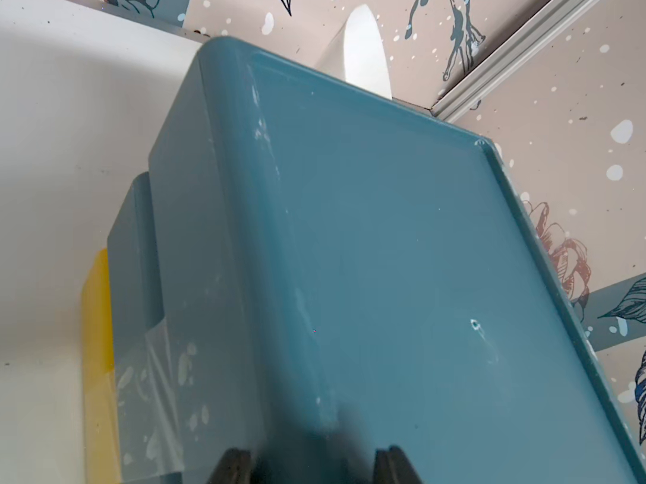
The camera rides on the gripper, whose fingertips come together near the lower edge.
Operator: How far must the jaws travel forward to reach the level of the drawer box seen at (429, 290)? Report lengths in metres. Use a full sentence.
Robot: Depth-wise, along the approach, the drawer box seen at (429, 290) lies in front of the fingers by 0.067 metres.
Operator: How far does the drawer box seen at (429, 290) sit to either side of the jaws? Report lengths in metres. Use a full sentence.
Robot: Centering the tool tip on the drawer box seen at (429, 290) calls for a sideways translation of 0.045 metres to the right.
